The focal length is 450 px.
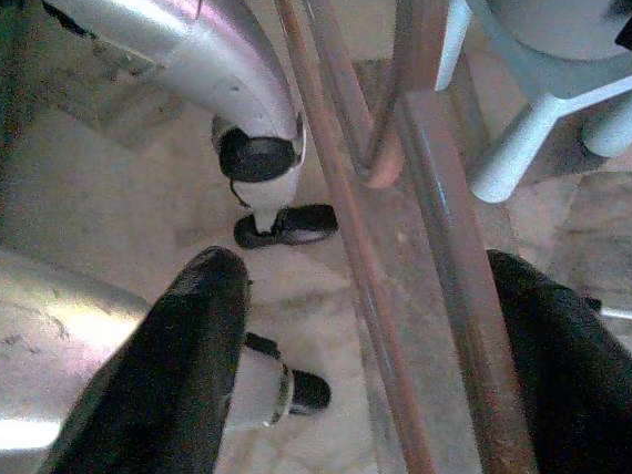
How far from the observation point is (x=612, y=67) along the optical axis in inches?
21.21

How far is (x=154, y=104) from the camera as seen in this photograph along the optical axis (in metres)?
0.915

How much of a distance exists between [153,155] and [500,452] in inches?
35.68

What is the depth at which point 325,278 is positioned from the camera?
2.529 feet

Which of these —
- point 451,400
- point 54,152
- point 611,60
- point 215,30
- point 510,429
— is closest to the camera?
point 510,429

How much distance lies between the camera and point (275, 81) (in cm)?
36.6

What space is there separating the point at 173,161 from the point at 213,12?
2.029 ft

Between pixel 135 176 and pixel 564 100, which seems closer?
pixel 564 100

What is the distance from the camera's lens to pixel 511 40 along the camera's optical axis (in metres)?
0.571

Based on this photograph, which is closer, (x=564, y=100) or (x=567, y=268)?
(x=564, y=100)

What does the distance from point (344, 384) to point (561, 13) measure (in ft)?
1.896

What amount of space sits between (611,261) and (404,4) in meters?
0.843

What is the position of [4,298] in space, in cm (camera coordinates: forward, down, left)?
(17.1, 2.3, 11.7)

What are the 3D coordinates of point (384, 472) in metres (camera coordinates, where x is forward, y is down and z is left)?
(0.670, 0.354, -0.103)

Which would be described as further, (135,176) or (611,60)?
(135,176)

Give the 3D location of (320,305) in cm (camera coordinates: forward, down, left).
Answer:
(75.7, 11.5, -0.9)

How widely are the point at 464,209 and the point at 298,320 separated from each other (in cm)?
69.4

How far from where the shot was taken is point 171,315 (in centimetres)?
7.1

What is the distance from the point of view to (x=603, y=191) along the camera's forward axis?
2.623ft

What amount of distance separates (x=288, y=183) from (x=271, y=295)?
0.321 meters

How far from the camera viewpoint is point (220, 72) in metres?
0.319

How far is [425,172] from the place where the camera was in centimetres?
7.8

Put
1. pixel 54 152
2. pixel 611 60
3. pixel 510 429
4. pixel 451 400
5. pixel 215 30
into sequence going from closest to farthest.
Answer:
pixel 510 429, pixel 215 30, pixel 611 60, pixel 451 400, pixel 54 152
